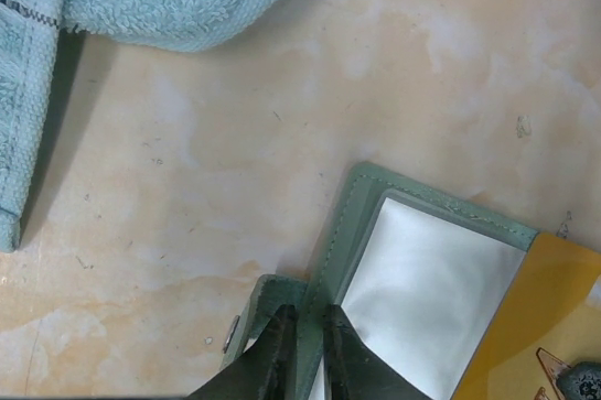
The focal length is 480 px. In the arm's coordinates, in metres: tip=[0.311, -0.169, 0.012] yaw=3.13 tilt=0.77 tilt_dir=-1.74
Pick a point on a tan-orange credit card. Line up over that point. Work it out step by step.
Tan-orange credit card: at (589, 310)
Where the gripper would land: (310, 316)
Error right in the picture ≈ 0.085 m
Error up in the picture ≈ 0.003 m
Picture right, in the arm's axes = (cos(yaw), sin(yaw)) = (cos(3.13), sin(3.13)) = (-1.000, 0.012)
Picture up, in the arm's axes = (-sin(yaw), cos(yaw)) = (-0.012, -1.000)
Move = error right × picture right + error up × picture up = 0.085 × (-1.000, 0.012) + 0.003 × (-0.012, -1.000) = (-0.085, -0.002) m
New position = tip + move = (0.311, -0.169) + (-0.085, -0.002) = (0.226, -0.171) m
Distance to move = √((-0.085)² + (-0.002)²) = 0.085 m
Lined up already (within 0.02 m)? 0.085 ≥ 0.02, so no
